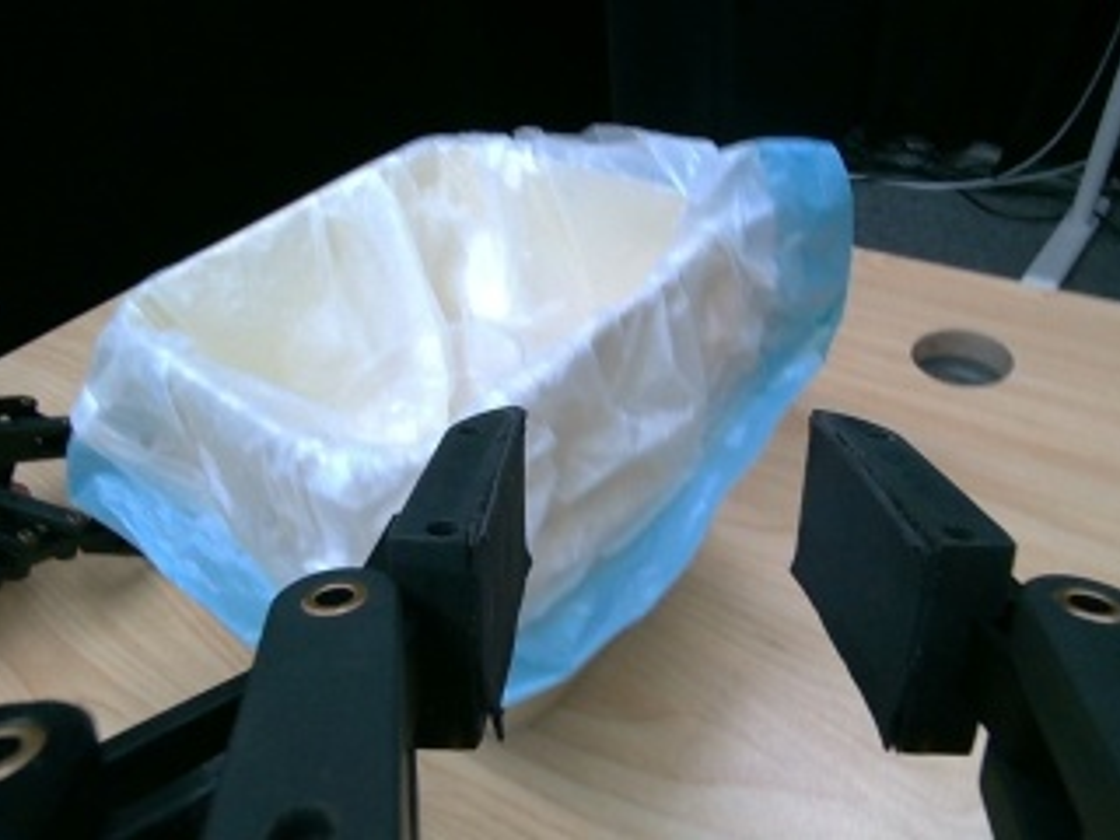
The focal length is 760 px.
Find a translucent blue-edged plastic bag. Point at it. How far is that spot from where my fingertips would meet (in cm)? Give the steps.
Where the fingertips would meet: at (660, 478), depth ≈ 11.2 cm
Translucent blue-edged plastic bag: at (435, 376), depth ≈ 32.7 cm
Forward = object depth - fingertip depth = 32.7 - 11.2 = 21.5 cm
Right of the fingertips ≈ -7.9 cm
Down from the fingertips ≈ -2.8 cm
Straight-line distance = √(forward² + right² + down²) = √(21.5² + (-7.9)² + (-2.8)²) = 23.1 cm
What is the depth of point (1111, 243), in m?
1.642
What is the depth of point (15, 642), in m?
0.334
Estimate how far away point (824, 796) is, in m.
0.245
